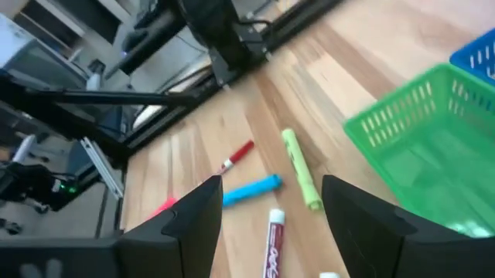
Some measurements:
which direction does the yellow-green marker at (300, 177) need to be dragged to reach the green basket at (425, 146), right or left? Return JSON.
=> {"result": "right"}
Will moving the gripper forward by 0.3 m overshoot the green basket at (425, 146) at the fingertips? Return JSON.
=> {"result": true}
